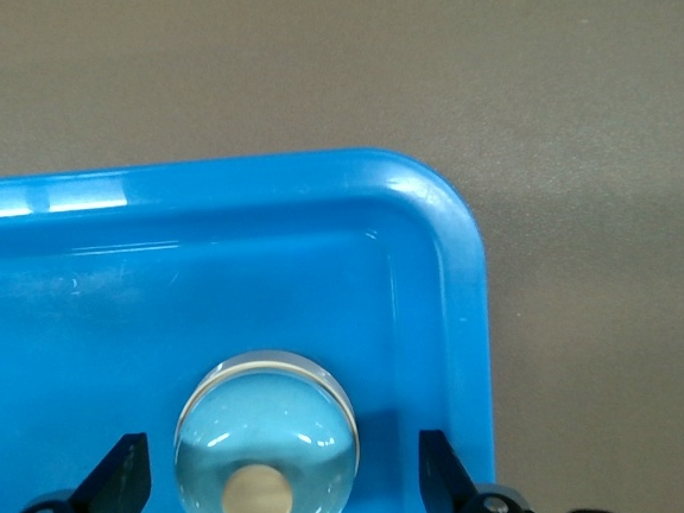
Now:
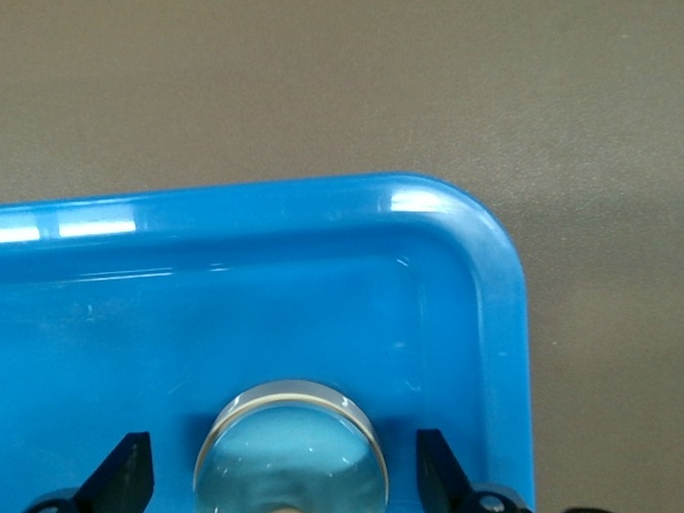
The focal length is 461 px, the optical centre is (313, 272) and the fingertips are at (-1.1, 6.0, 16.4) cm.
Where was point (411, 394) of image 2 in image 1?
[384, 367]
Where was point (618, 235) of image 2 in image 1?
[578, 212]
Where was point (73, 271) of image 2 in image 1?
[58, 245]
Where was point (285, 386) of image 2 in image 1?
[263, 355]
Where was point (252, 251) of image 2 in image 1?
[230, 225]
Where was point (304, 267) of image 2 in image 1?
[282, 243]
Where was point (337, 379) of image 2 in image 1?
[316, 352]
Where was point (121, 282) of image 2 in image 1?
[106, 256]
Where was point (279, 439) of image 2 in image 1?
[255, 403]
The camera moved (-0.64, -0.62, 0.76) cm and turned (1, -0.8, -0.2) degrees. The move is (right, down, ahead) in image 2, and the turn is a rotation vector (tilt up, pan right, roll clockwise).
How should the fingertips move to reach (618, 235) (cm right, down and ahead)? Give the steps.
In image 1: (578, 212)
Lens distortion: small
Corrected for the turn = (578, 212) rotated by (-1, 0.8, 0.2) degrees = (586, 221)
Parallax in x = 586 − 618 = -32 px
Pixels from centre = 586 − 313 = 273 px
Depth = (focal length × move right − pixels from centre × move ahead) / parallax = (461 × (-0.64) − 273 × 0.76) / (-32) = (-295.04 − 207.48) / (-32) = -502.52 / (-32) = 15.7 cm
Right of the camera = (x − centre x) × depth / focal length = (618 − 313) × 15.7 / 461 = 10.4 cm
Down from the camera = (y − centre y) × depth / focal length = (235 − 272) × 15.7 / 461 = -1.3 cm
Offset = (right, down, depth) − fingertips = (10.4, -1.3, 15.7) − (-1.1, 6.0, 16.4) = (11.5, -7.3, -0.7) cm
Between the fingers? no
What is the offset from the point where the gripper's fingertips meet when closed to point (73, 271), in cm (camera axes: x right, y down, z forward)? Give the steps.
In image 1: (58, 245)
Lens distortion: small
Corrected for the turn = (58, 245) rotated by (-1, 0.8, 0.2) degrees = (67, 252)
Parallax in y = 252 − 271 = -19 px
Pixels from centre = 252 − 272 = -20 px
Depth = (focal length × move down − pixels from centre × move ahead) / parallax = (461 × (-0.62) − (-20) × 0.76) / (-19) = (-285.82 − (-15.2)) / (-19) = -270.62 / (-19) = 14.2 cm
Right of the camera = (x − centre x) × depth / focal length = (73 − 313) × 14.2 / 461 = -7.4 cm
Down from the camera = (y − centre y) × depth / focal length = (271 − 272) × 14.2 / 461 = 0.0 cm
Offset = (right, down, depth) − fingertips = (-7.4, 0.0, 14.2) − (-1.1, 6.0, 16.4) = (-6.3, -6.0, -2.2) cm
Between the fingers? no
